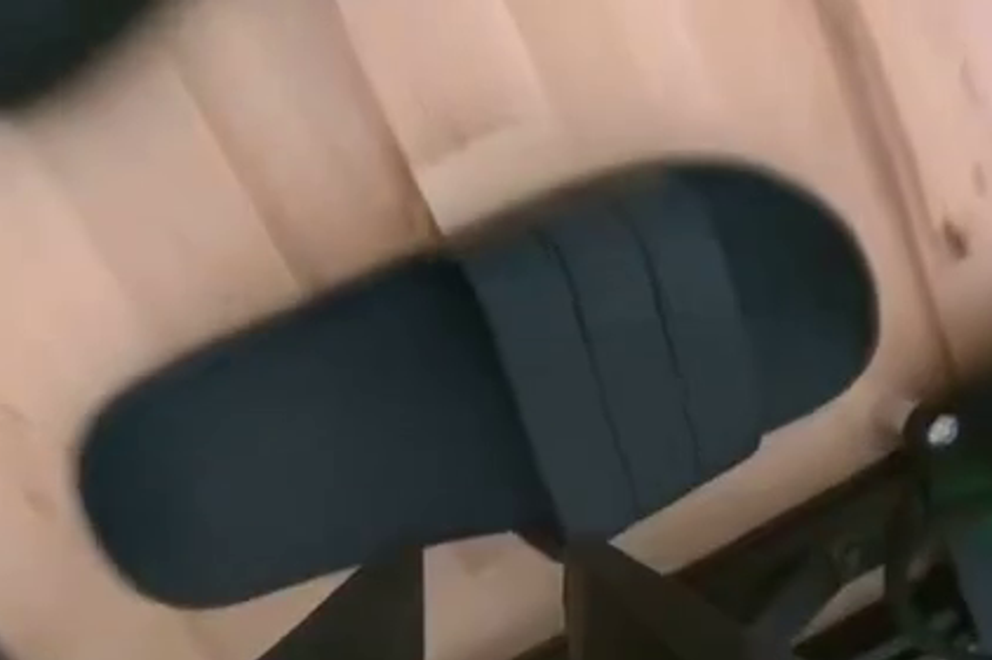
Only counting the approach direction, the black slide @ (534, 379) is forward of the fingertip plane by 10.4 cm.
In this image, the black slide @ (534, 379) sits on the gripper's right.
